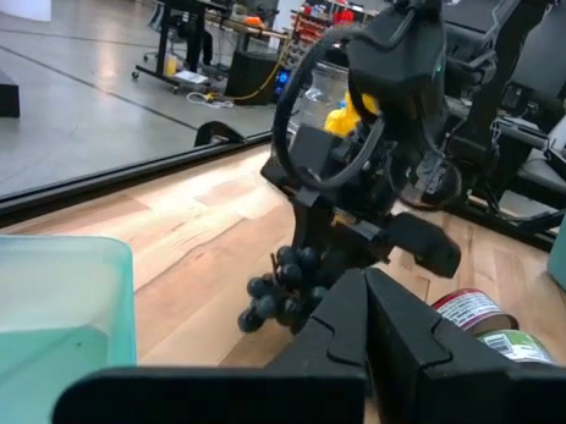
> How far is the point at <511, 342> from me, looking through this camera?
Around 0.23 m.
> How far is the point at <51, 62> from me, looking through this camera?
Around 3.85 m.
> How far is the point at <314, 204> from me, looking through this camera?
Around 0.29 m.
> How far is the point at <270, 387> from me, looking through this camera?
Around 0.04 m.
> How far is the point at <316, 334> from me, looking through this camera?
Around 0.07 m.
> How far is the point at <489, 194> from me, looking through this camera?
Around 0.77 m.
